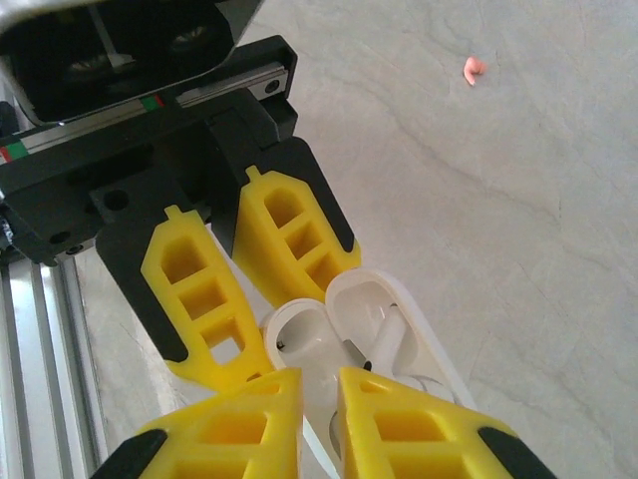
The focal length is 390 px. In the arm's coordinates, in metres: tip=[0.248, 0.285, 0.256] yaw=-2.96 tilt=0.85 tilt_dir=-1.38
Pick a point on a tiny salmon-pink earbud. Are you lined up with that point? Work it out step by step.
Tiny salmon-pink earbud: at (475, 67)
Spot straight below the gripper: (320, 389)
Gap right in the picture ≈ 0.168 m
Gap up in the picture ≈ 0.328 m
Picture right, in the arm's axes = (cos(yaw), sin(yaw)) = (cos(-2.96), sin(-2.96)) = (-0.984, -0.181)
Picture up, in the arm's axes = (-sin(yaw), cos(yaw)) = (0.181, -0.984)
Move = gap right × picture right + gap up × picture up = 0.168 × (-0.984, -0.181) + 0.328 × (0.181, -0.984) = (-0.106, -0.353) m
New position = tip + move = (0.248, 0.285) + (-0.106, -0.353) = (0.142, -0.068) m
Length of the move = √((-0.106)² + (-0.353)²) = 0.369 m
Lined up (within 0.02 m)? 0.369 ≥ 0.02, so no
